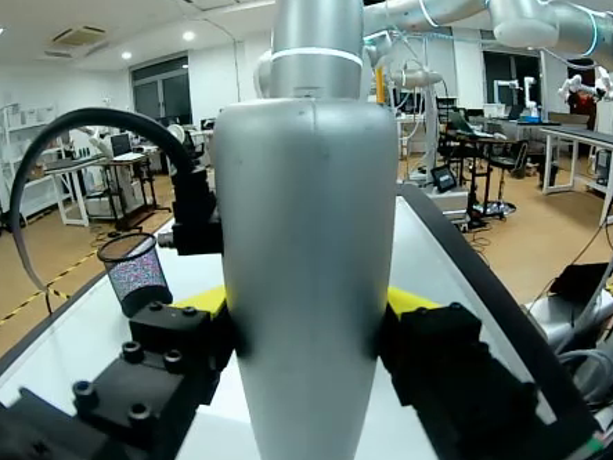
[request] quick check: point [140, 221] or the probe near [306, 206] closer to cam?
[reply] The probe near [306, 206], I think.
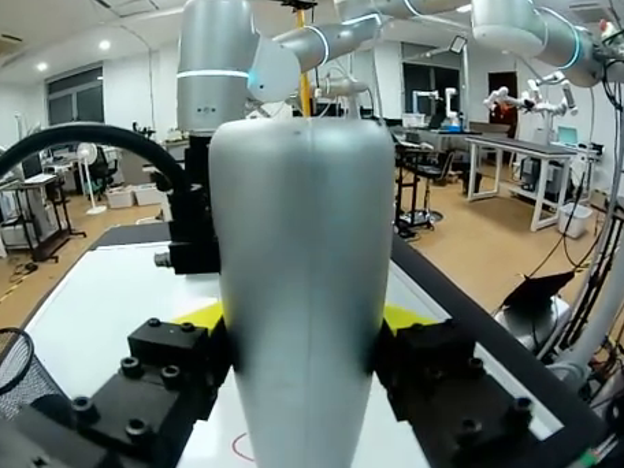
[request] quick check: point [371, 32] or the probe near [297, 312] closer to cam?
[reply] The probe near [297, 312], I think.
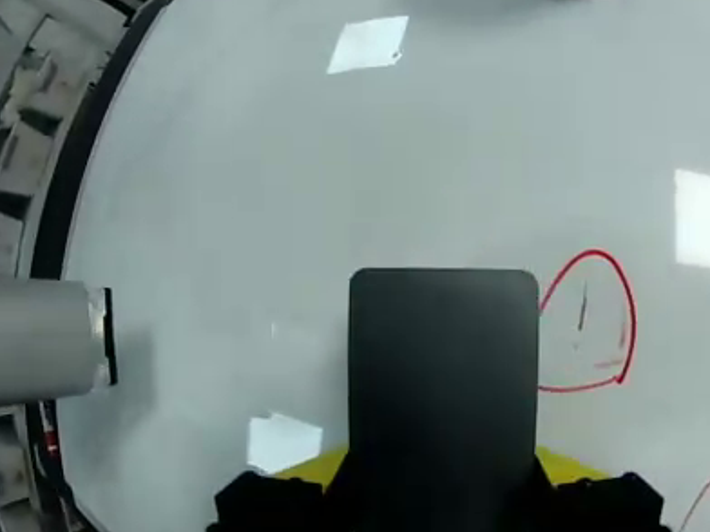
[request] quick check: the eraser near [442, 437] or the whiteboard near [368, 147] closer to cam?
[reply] The eraser, I think.
